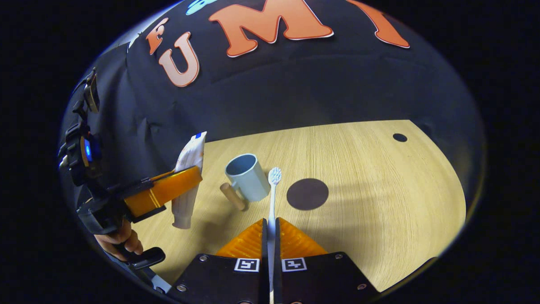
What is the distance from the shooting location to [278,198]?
30.3 centimetres

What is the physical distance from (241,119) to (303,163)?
347 millimetres

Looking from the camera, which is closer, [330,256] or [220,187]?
[330,256]

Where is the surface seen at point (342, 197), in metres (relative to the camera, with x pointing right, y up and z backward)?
(0.150, -0.104, -0.255)

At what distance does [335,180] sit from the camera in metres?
0.30

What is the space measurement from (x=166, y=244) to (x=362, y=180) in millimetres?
548

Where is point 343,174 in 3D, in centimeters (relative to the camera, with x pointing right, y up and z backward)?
(17.5, -5.8, -30.5)

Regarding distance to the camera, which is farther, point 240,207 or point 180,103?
point 180,103

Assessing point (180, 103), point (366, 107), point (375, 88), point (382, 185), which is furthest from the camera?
point (180, 103)

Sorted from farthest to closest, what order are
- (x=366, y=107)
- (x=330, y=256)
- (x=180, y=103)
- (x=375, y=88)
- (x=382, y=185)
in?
(x=180, y=103) → (x=366, y=107) → (x=375, y=88) → (x=382, y=185) → (x=330, y=256)

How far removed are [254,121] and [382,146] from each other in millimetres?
481

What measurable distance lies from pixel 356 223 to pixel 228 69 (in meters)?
0.62

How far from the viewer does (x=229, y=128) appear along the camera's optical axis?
2.061ft

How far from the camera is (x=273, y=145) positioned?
498mm

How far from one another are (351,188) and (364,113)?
0.33 metres

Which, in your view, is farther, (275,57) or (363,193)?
(275,57)

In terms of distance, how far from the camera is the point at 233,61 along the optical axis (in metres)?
0.39

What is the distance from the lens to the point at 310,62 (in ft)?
1.12

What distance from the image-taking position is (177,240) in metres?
0.25

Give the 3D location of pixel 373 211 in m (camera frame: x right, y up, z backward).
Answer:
(0.199, -0.127, -0.198)

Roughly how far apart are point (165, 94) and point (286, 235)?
839 mm

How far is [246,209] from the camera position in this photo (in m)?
0.30

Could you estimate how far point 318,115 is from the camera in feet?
1.60
